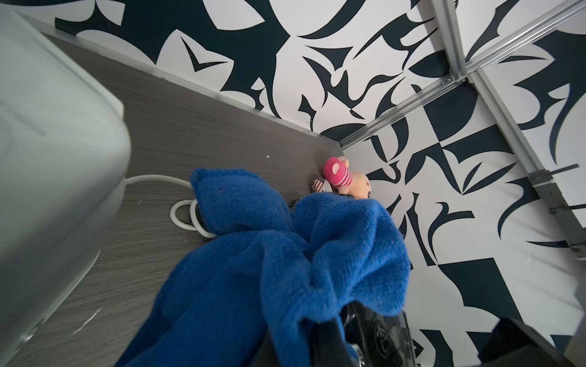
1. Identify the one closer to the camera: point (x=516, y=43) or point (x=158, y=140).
point (x=158, y=140)
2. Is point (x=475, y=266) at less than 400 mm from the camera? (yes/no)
no
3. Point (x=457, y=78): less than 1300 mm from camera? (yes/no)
yes
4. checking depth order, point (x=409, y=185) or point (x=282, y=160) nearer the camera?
point (x=282, y=160)
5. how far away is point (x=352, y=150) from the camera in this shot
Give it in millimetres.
866 mm
